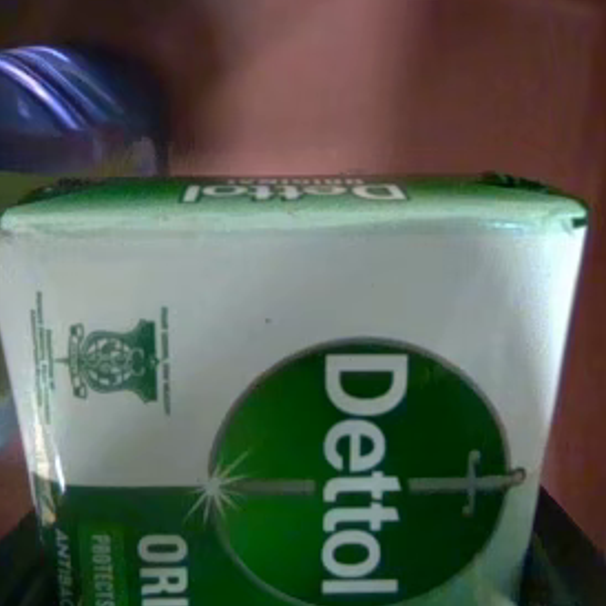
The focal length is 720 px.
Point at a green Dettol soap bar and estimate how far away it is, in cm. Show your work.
Pixel: (281, 337)
Opposite edges: (21, 415), (549, 415)
Apparent size = 549 − 21 = 528 px
Real size ≈ 5.0 cm
Distance from the camera = focal length × real size ÷ apparent size = 720 × 5.0 ÷ 528 = 6.8 cm
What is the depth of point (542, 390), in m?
0.067
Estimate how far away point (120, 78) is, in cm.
16.1
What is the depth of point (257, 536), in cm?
6.8
